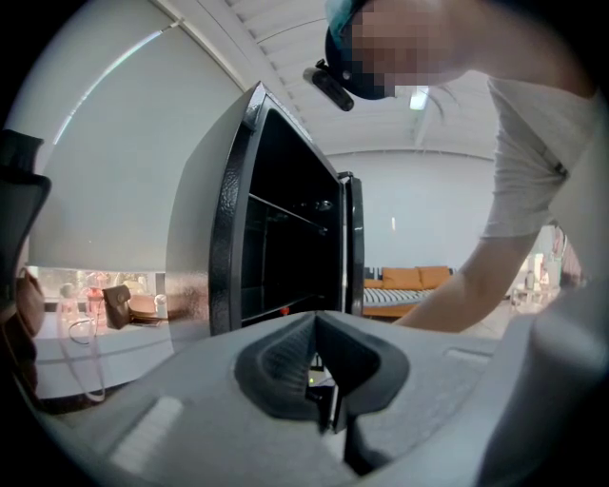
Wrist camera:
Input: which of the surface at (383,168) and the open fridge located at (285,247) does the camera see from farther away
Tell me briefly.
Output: The more distant is the surface at (383,168).
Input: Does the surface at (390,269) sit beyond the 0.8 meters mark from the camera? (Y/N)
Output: Y
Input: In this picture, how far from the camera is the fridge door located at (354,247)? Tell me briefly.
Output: Estimated at 0.42 meters.
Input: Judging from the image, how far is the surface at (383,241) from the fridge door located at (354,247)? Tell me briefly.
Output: It comes to 1.93 meters.
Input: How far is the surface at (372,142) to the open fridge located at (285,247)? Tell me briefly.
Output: It comes to 2.76 meters.
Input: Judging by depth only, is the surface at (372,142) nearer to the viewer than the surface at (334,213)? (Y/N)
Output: N
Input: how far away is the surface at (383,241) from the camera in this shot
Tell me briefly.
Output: Its depth is about 2.06 meters.
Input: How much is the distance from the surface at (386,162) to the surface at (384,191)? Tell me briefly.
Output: Roughly 0.59 meters in a straight line.
